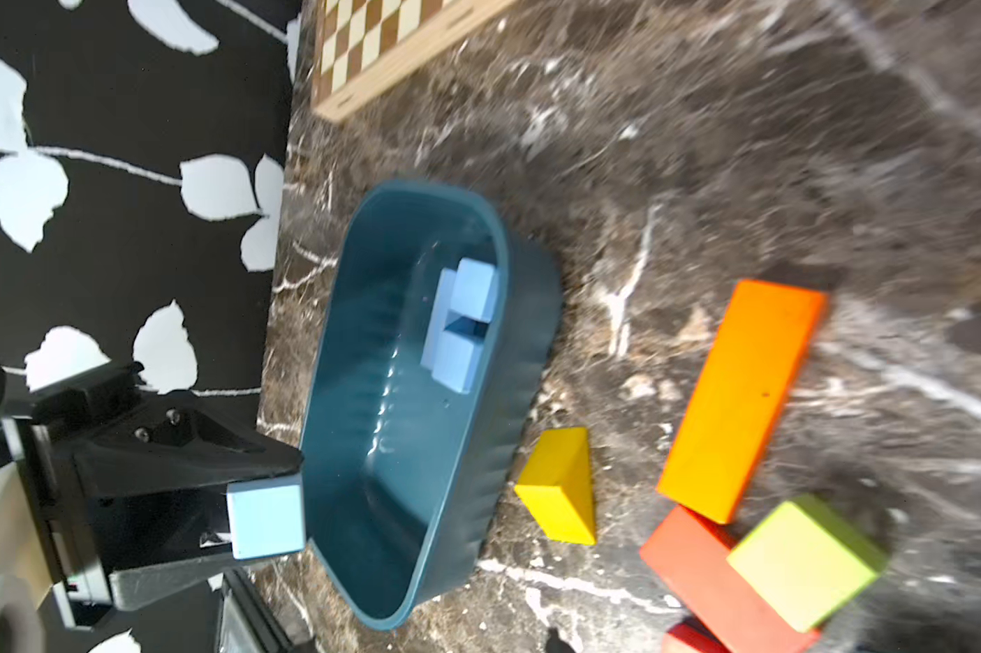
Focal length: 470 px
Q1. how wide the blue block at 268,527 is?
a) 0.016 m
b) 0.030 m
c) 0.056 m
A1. b) 0.030 m

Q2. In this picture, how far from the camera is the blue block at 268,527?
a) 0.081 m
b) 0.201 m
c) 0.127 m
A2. b) 0.201 m

